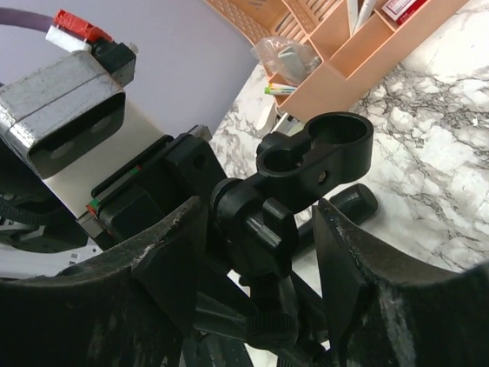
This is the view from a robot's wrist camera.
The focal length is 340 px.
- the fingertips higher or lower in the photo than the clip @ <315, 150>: Lower.
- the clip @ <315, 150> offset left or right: 0.9in right.
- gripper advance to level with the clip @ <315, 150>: 0.3in.
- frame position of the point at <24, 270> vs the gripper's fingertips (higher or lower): Lower.
